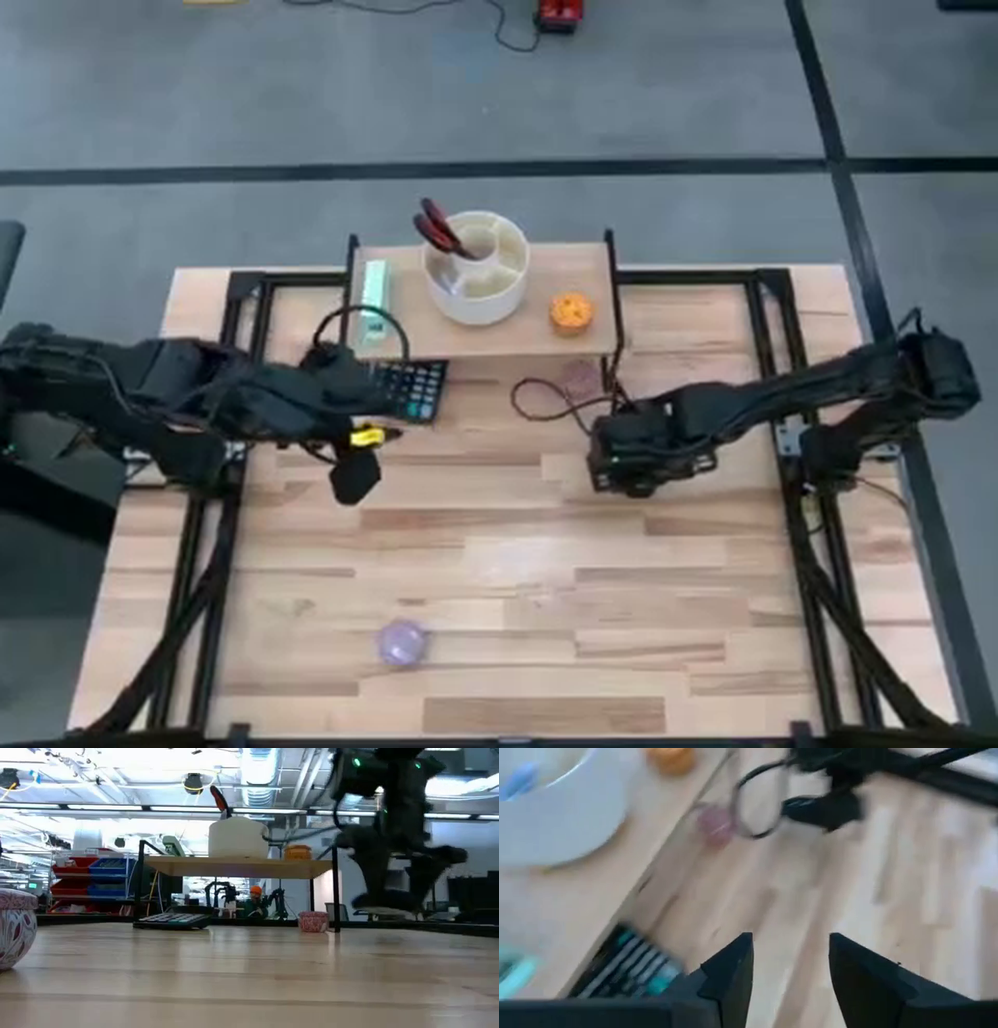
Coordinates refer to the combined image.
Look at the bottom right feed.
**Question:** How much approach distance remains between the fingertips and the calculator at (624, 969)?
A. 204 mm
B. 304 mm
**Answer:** A

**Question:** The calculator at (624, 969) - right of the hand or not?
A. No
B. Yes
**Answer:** A

